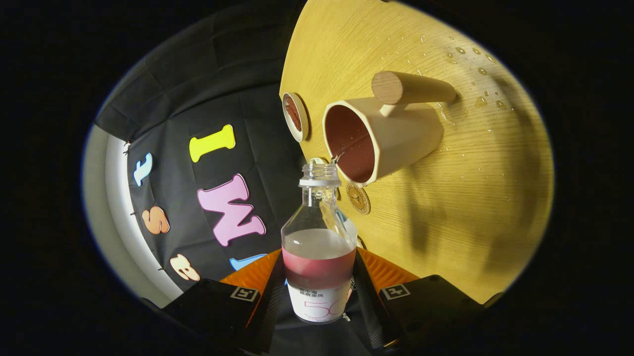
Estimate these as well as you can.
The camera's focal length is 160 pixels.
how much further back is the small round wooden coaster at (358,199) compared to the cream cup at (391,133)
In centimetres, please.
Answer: About 28.3 centimeters further away.
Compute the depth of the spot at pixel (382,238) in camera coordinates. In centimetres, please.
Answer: Approximately 32.6 centimeters.
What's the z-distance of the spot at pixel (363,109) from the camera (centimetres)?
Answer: It's 8.0 centimeters away.
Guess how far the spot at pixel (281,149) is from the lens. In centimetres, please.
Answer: Roughly 78.5 centimeters from the viewpoint.
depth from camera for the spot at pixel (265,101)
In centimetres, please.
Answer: It's roughly 81.0 centimeters from the lens.
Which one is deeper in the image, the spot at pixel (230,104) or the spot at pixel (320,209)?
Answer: The spot at pixel (230,104) is the more distant one.
